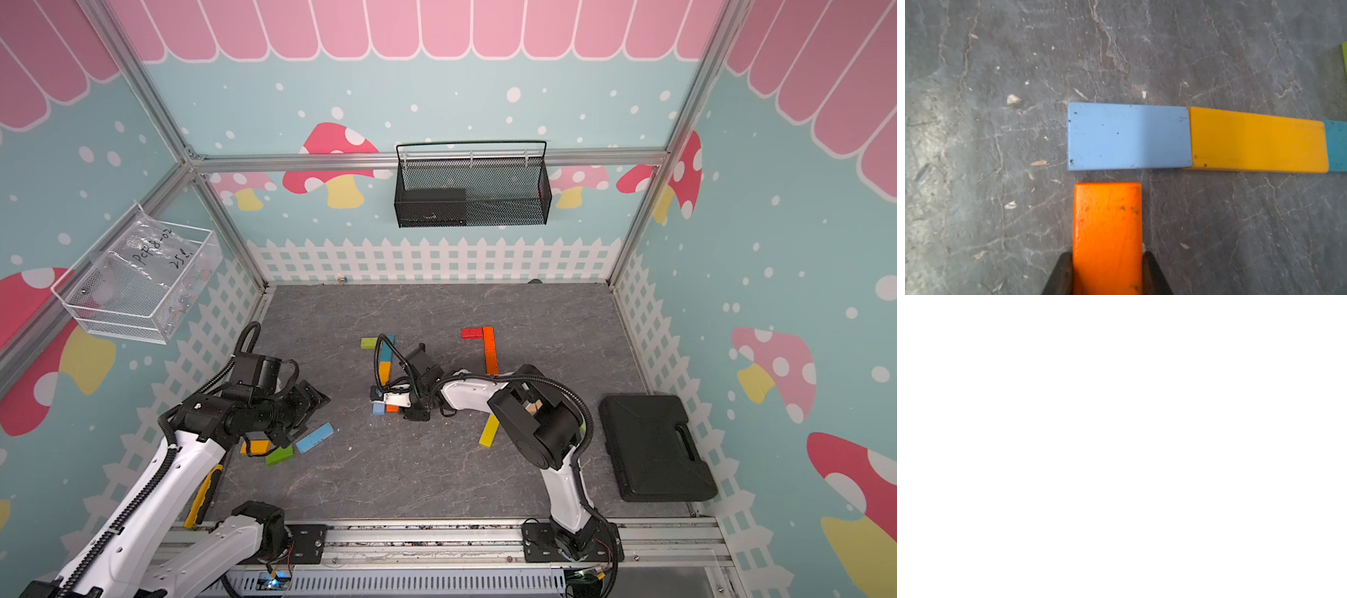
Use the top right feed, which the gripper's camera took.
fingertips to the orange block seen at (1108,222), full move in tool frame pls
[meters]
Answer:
That's 0.001 metres to the left, 0.024 metres up and 0.003 metres forward.
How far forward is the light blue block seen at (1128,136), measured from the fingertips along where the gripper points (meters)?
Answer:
0.029 metres in the pointing direction.
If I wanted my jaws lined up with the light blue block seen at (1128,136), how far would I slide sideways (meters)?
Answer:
Close to 0.009 metres to the right.
